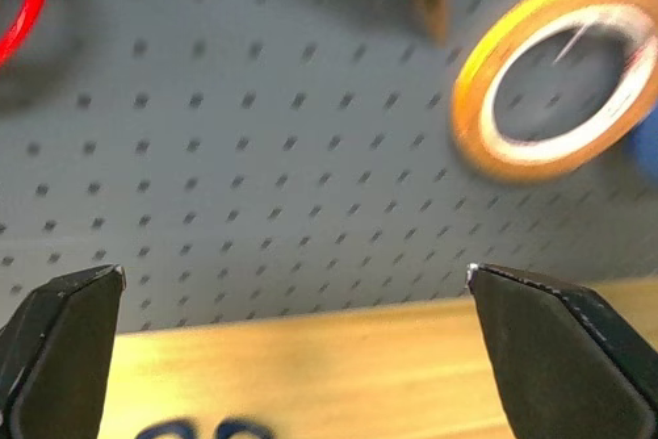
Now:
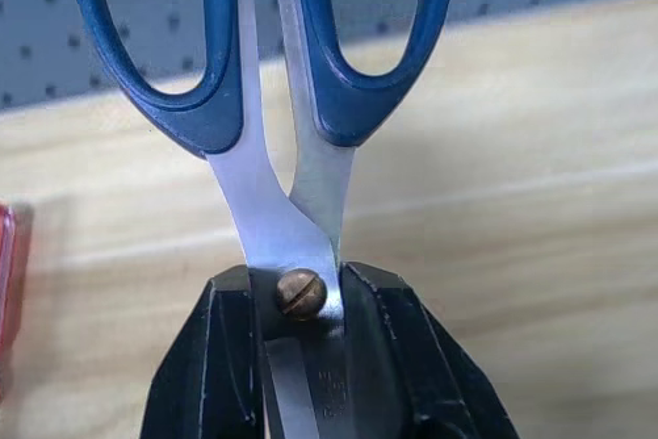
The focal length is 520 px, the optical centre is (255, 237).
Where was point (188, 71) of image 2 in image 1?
hidden
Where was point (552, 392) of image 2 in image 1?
out of view
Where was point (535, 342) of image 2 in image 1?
out of view
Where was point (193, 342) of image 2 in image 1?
on the gripper
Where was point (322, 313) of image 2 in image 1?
out of view
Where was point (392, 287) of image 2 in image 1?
on the gripper
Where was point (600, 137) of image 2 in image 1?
[295, 435]
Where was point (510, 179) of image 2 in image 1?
out of view
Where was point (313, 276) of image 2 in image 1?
out of view
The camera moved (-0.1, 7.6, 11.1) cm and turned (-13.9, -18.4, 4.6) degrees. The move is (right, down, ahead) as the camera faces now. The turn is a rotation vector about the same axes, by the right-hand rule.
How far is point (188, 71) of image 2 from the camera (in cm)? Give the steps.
Same point in image 1: hidden, so can't triangulate
Estimated depth: about 26.6 cm
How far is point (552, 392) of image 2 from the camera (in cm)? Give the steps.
Same point in image 1: out of view, so can't triangulate
Estimated depth: about 15.6 cm
